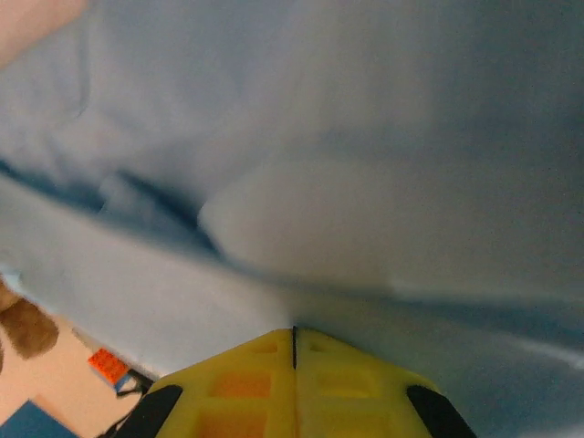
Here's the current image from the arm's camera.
> Ranking point (480, 279) and point (178, 153) by distance from the camera, which comes out farther?
Point (178, 153), it's more distant.
> Point (405, 32) and point (113, 48): which of them is farther from the lens?
Point (113, 48) is the more distant one.
> Please estimate how far the blue cloth at (365, 137) lies from point (178, 153). Answer in cm.
Roughly 6.0 centimetres in a straight line.
> How far away does the blue cloth at (365, 137) sit from the point where this was shot? Answer in cm.
Approximately 7.3 centimetres.
> what depth is point (517, 256) at
Answer in cm.
Around 6.6 centimetres.
